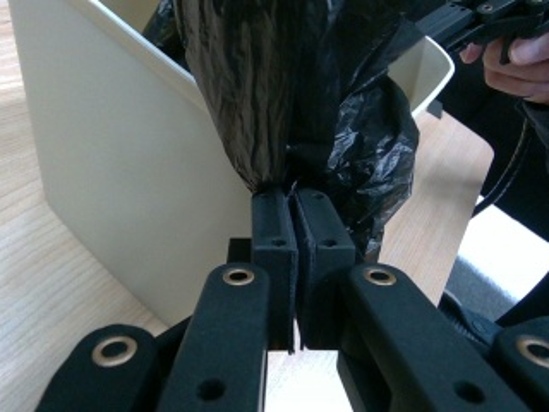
Question: distance the bag at x=292, y=84 and point x=120, y=278
[A] 0.270m
[B] 0.161m
Answer: [B] 0.161m

Question: What's the camera depth reading for the bin wall at x=129, y=163?
[A] 0.035m
[B] 0.299m
[C] 0.071m
[D] 0.146m
Answer: [D] 0.146m

Question: How distant is point x=400, y=388 from the bin wall at x=129, y=163?
[A] 0.061m
[B] 0.029m
[C] 0.127m
Answer: [C] 0.127m

Question: Could you estimate how far the bag at x=292, y=84 is from the camera?
[A] 0.081m
[B] 0.120m
Answer: [A] 0.081m

Question: From the camera, how far is point x=333, y=285?
[A] 0.079m
[B] 0.056m
Answer: [A] 0.079m

Question: please estimate depth for point x=150, y=157
[A] 0.079m
[B] 0.133m
Answer: [B] 0.133m

Question: how much behind point x=206, y=158 is point x=120, y=278
[A] 0.087m
[B] 0.156m
Answer: [A] 0.087m

